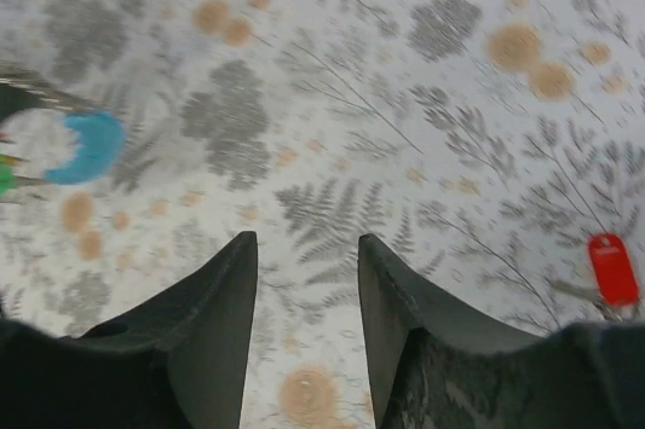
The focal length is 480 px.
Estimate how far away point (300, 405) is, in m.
0.356
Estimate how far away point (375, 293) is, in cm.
11.2
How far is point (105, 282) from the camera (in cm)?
43.8
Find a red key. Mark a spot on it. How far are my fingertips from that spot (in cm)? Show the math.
Where the fingertips would meet: pixel (307, 244), depth ≈ 14.9 cm
Red key: pixel (617, 285), depth ≈ 30.8 cm
Ahead = object depth - fingertip depth = 30.8 - 14.9 = 15.9 cm
Right of the fingertips ≈ 20.3 cm
Down from the fingertips ≈ 4.7 cm
Straight-line distance = √(ahead² + right² + down²) = √(15.9² + 20.3² + 4.7²) = 26.2 cm
